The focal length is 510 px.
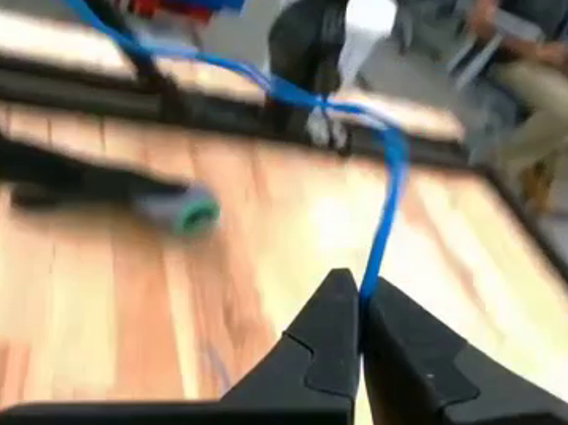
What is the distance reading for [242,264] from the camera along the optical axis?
48.6 centimetres

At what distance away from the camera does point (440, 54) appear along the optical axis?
3.579 meters

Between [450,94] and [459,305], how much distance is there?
2891 millimetres

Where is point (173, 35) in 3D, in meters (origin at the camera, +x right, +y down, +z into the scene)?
(-0.444, -0.717, 2.082)

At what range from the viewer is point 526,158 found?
209.7 centimetres

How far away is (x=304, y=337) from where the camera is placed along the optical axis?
0.074 m

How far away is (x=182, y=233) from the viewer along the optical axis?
0.486m

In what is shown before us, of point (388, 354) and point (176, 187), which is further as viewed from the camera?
point (176, 187)

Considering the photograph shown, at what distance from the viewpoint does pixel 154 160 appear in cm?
54.6

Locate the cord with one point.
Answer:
(382, 234)

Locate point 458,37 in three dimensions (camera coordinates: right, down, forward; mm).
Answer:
(1284, -1293, 3678)

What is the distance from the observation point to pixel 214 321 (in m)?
0.430

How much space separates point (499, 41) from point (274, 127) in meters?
1.752

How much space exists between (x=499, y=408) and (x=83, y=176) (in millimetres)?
445

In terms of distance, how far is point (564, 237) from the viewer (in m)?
2.414

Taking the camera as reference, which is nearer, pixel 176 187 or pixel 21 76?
pixel 176 187

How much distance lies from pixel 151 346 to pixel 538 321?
1.485ft

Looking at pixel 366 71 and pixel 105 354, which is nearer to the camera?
pixel 105 354
